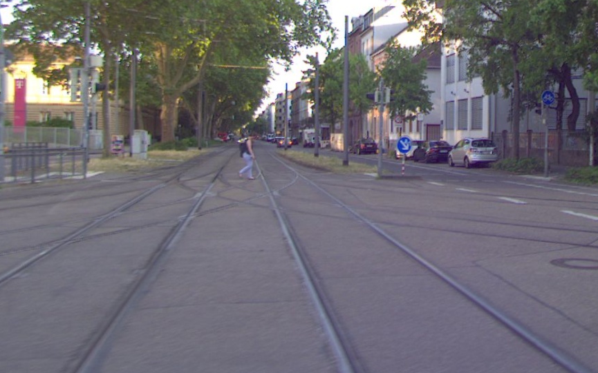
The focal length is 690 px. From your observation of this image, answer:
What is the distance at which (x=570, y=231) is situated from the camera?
10.5m

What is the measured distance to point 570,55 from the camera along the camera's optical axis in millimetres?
24549

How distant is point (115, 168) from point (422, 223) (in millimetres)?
18910

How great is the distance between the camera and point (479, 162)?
34.8 meters

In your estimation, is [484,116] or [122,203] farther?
[484,116]

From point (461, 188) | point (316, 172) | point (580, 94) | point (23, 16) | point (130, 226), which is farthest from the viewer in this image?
point (580, 94)

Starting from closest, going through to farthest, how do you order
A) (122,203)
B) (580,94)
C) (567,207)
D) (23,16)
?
(567,207) → (122,203) → (23,16) → (580,94)

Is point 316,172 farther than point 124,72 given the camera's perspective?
No

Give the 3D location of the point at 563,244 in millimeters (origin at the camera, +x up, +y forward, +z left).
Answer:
(-801, 9297, -3730)

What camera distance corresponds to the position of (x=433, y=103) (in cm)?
5046

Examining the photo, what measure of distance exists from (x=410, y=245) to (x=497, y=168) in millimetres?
23436

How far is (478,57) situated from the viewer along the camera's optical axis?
39853 mm

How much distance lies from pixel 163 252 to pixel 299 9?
149 feet

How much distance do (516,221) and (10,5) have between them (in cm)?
2759

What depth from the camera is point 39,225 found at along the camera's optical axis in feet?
40.4

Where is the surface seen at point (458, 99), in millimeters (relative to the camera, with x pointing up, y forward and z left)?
(6563, 52490, -12501)

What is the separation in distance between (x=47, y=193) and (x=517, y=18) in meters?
19.9

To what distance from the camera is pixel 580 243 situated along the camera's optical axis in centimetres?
935

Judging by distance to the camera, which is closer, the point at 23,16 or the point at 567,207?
the point at 567,207

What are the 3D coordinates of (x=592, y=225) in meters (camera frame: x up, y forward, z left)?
(-0.66, 11.19, -5.00)

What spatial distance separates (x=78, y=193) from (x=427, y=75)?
4738 cm

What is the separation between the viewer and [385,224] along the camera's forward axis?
39.3ft

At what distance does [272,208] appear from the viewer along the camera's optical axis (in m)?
14.6
